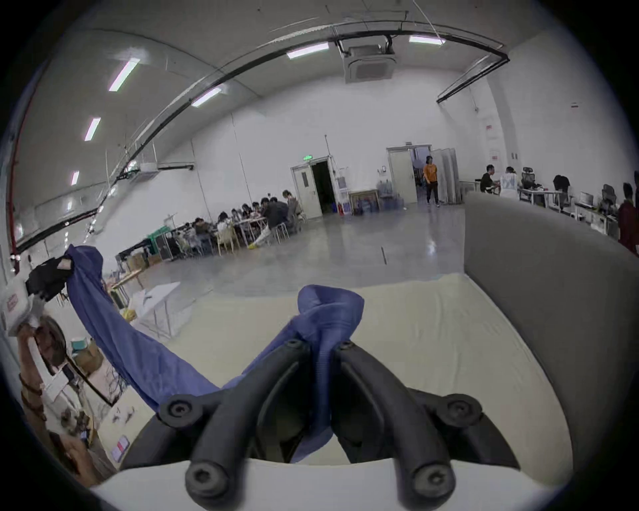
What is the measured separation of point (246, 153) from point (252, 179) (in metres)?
1.139

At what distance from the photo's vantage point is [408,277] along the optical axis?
2012 millimetres

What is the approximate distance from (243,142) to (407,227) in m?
6.843

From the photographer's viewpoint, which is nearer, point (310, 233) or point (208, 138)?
point (310, 233)

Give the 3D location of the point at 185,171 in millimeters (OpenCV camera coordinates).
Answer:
(-6458, -4076, 7109)

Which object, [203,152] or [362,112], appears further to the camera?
[203,152]

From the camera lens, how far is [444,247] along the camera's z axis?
2532mm

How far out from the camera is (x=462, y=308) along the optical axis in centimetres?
73.7

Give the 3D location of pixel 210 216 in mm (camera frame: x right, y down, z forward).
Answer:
(-5080, -1849, 7809)

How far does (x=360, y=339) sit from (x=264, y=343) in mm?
477

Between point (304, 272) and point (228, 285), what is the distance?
4.445 ft

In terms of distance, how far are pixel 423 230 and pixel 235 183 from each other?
715.5 centimetres

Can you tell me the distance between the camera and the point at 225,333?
1.003 metres

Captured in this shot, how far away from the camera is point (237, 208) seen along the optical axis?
24.668 ft

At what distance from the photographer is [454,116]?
4.666m

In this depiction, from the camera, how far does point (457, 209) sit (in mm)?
4453

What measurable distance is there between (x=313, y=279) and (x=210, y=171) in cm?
769.6

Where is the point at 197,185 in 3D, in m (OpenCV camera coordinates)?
(-5.728, -3.325, 7.309)

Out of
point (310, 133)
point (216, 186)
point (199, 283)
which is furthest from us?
point (216, 186)

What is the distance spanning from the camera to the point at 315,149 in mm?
6205

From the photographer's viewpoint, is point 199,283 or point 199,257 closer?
point 199,283

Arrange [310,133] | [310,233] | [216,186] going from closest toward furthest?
[310,233] → [310,133] → [216,186]

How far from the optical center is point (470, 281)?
894mm
